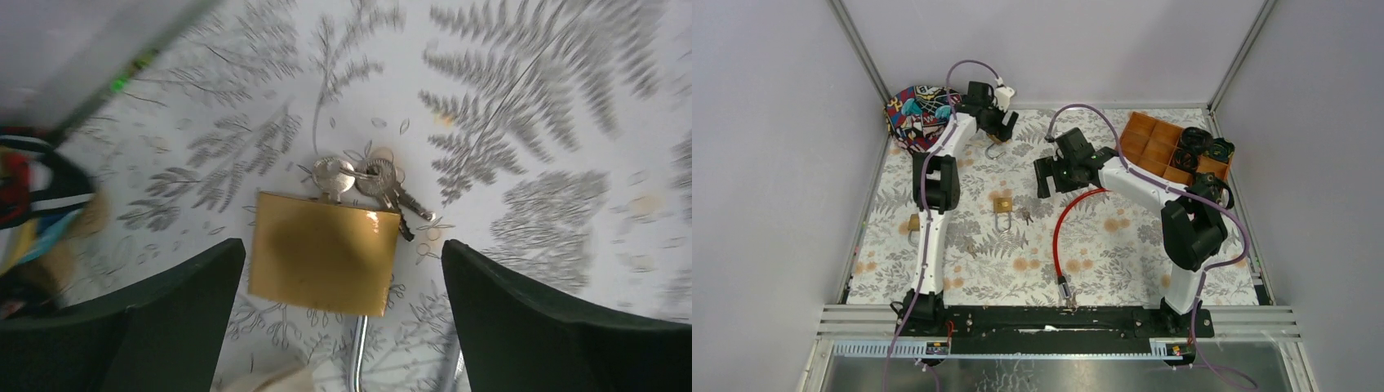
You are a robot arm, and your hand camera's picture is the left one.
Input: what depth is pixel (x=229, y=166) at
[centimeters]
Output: 18.2 cm
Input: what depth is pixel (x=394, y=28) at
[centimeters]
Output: 16.8 cm
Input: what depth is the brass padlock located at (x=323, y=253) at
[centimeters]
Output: 17.1 cm
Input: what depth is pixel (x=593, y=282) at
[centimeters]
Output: 17.3 cm
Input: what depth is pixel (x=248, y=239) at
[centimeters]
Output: 18.5 cm
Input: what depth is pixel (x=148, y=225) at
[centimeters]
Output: 18.8 cm
